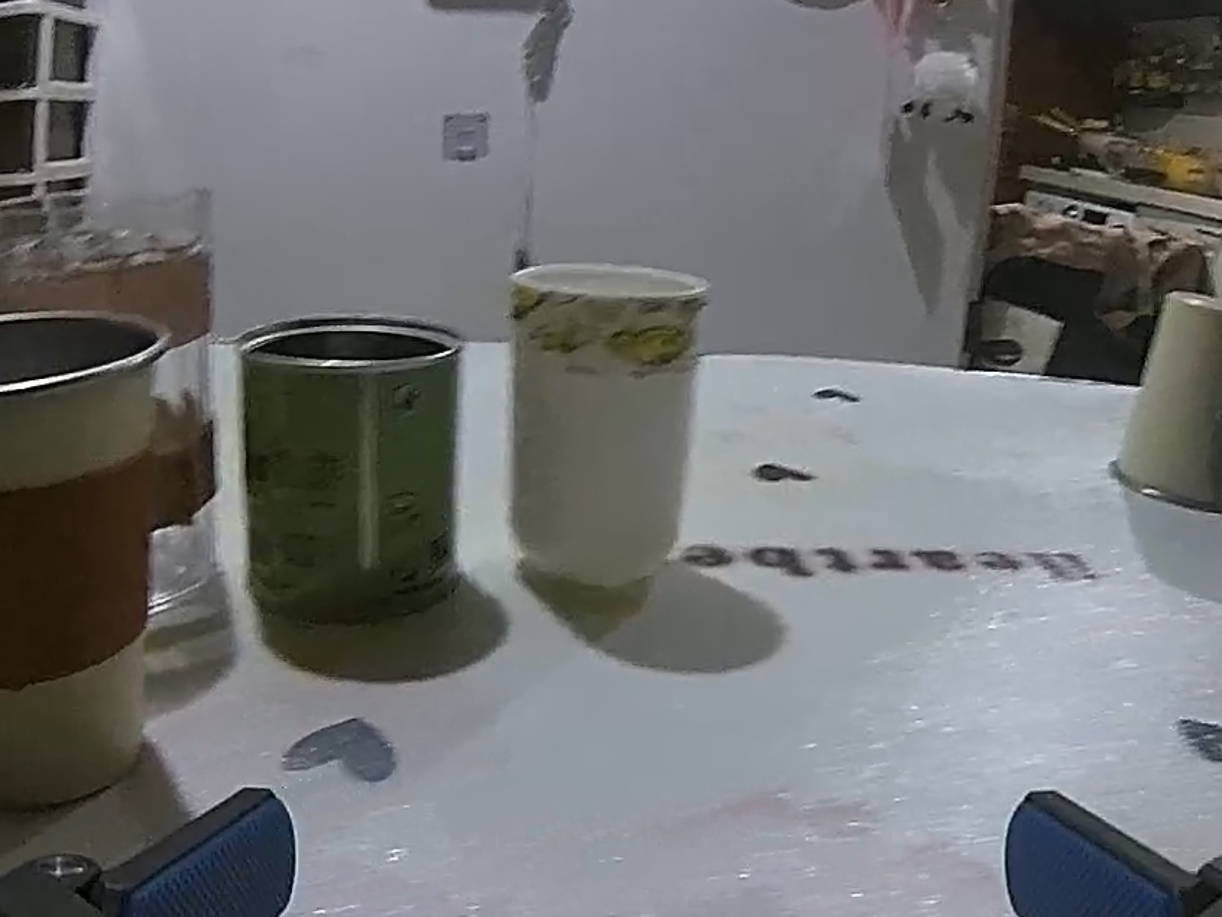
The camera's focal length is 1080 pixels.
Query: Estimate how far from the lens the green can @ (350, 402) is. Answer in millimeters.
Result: 299 mm
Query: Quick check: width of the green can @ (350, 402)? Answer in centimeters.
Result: 6 cm
